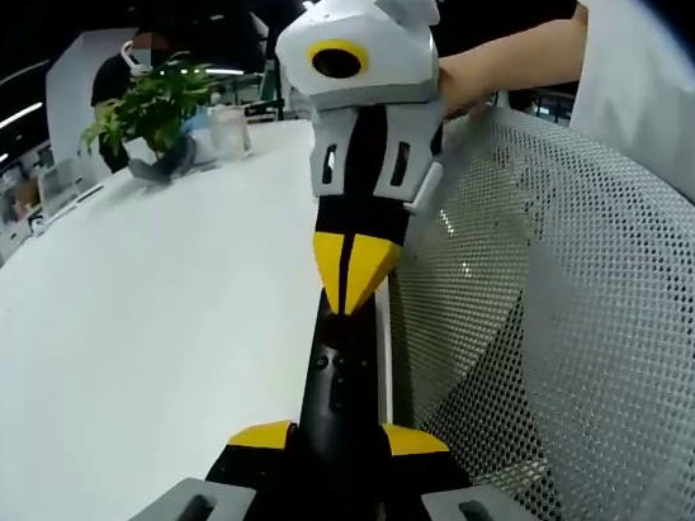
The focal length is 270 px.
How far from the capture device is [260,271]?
22.4 centimetres

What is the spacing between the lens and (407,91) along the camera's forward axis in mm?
119

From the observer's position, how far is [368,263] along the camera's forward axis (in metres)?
0.141

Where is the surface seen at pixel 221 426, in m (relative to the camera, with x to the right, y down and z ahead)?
(-0.069, 0.088, 0.113)

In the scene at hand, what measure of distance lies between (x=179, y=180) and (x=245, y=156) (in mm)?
172

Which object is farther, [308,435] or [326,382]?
[326,382]

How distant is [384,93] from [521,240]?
0.402 ft

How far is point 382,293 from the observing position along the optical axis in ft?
0.657

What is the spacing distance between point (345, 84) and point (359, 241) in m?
0.088

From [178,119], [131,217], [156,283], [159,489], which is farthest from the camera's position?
[178,119]

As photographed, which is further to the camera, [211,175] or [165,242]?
[211,175]

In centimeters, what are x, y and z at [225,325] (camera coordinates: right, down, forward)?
(-8.8, 4.4, 17.3)

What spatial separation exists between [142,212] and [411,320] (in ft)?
1.500

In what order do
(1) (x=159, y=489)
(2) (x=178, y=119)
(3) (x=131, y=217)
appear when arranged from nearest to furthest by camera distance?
(1) (x=159, y=489) → (3) (x=131, y=217) → (2) (x=178, y=119)

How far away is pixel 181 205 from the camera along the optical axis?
14.29 inches

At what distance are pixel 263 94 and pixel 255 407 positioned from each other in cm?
185.3

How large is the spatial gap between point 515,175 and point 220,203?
36.4 centimetres

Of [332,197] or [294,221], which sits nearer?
[332,197]

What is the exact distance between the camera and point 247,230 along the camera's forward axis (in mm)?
286

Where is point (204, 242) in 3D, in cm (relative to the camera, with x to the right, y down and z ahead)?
(-15.7, -2.3, 26.7)

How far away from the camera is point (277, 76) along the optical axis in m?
1.398

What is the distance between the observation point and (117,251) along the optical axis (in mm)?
262

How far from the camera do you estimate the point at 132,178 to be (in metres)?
0.629
